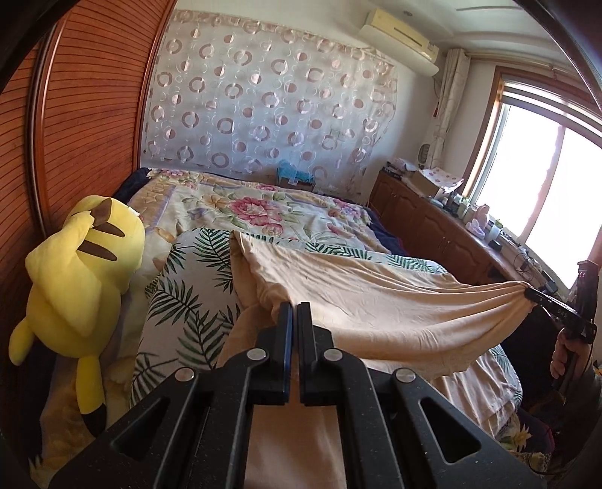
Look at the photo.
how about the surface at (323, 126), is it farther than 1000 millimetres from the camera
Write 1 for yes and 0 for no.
1
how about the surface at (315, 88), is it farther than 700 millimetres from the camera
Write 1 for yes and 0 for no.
1
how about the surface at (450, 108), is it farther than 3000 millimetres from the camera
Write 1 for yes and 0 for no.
0
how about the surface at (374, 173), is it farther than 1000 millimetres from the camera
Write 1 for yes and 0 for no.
1
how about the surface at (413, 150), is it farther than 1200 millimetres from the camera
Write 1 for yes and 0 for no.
1
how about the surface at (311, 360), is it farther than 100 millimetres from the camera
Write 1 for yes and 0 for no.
0
